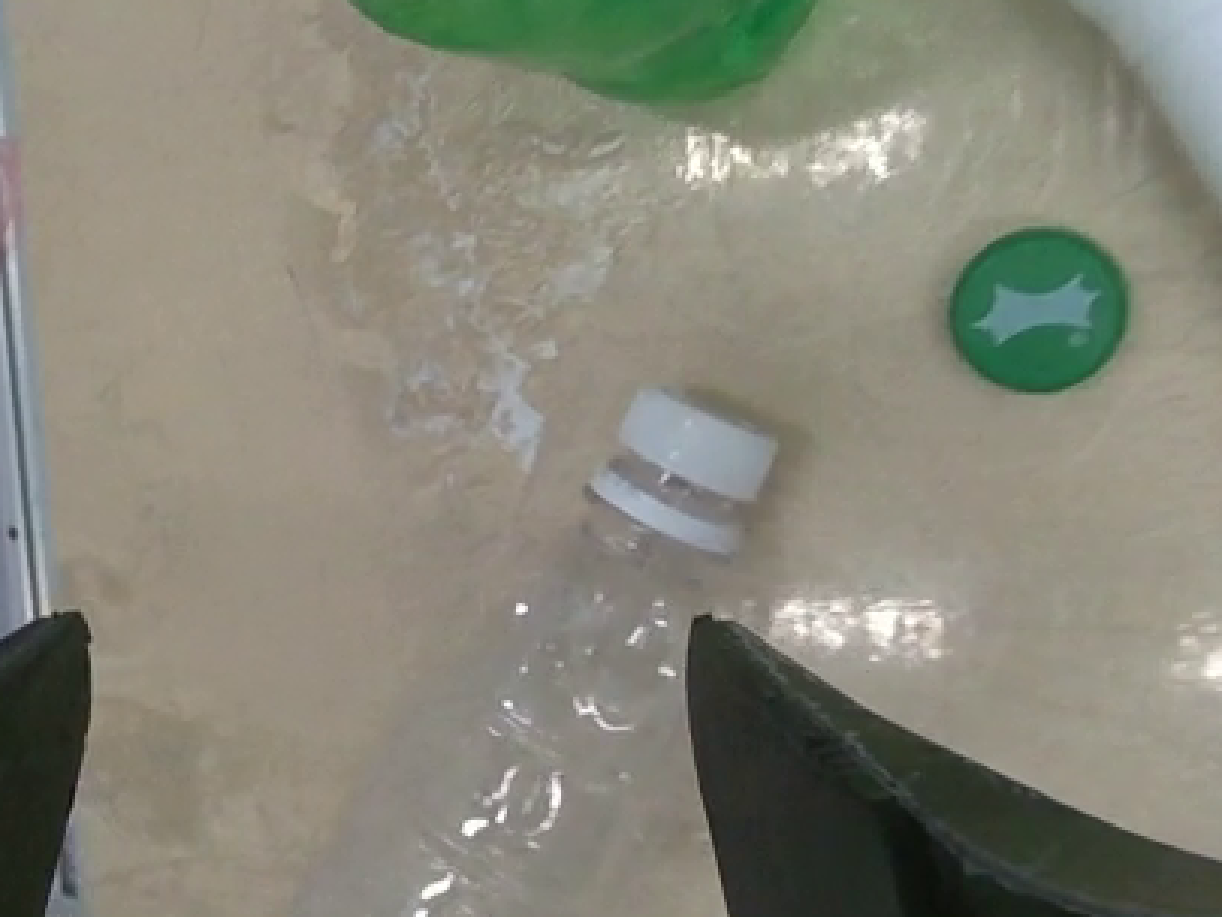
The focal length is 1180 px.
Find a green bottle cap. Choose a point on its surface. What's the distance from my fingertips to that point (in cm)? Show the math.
Where the fingertips would meet: pixel (385, 635), depth ≈ 14.8 cm
Green bottle cap: pixel (1039, 312), depth ≈ 20.4 cm
Ahead = object depth - fingertip depth = 20.4 - 14.8 = 5.6 cm
Right of the fingertips ≈ 11.1 cm
Down from the fingertips ≈ -4.7 cm
Distance = sqrt(ahead^2 + right^2 + down^2) = sqrt(5.6^2 + 11.1^2 + (-4.7)^2) = 13.3 cm
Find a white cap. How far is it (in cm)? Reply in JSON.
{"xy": [695, 444], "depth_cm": 21.9}
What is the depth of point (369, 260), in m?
0.28
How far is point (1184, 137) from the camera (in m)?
0.18
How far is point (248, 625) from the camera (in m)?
0.32
